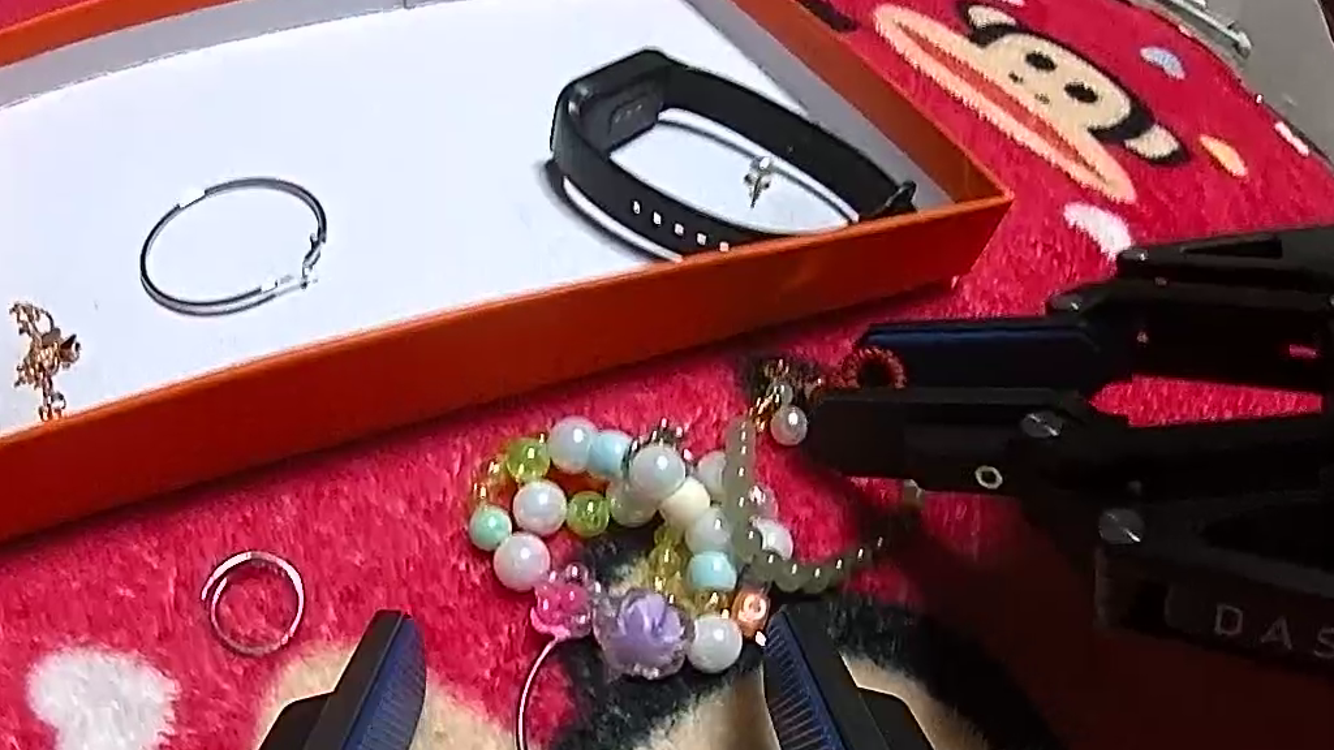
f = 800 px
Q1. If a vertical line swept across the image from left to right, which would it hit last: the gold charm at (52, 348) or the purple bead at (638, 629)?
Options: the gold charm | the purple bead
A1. the purple bead

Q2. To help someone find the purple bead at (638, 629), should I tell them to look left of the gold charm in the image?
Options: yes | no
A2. no

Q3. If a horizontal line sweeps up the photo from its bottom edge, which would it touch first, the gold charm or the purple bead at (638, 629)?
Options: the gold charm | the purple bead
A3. the purple bead

